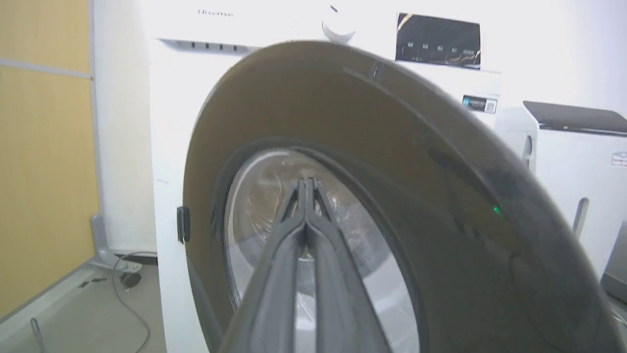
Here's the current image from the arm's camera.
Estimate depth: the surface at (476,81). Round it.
Approx. 42 cm.
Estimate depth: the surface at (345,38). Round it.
Approx. 39 cm.
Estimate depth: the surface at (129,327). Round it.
Approx. 72 cm.
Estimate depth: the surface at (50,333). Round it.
Approx. 66 cm.
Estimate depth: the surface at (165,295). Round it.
Approx. 46 cm.
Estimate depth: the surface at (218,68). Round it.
Approx. 40 cm.
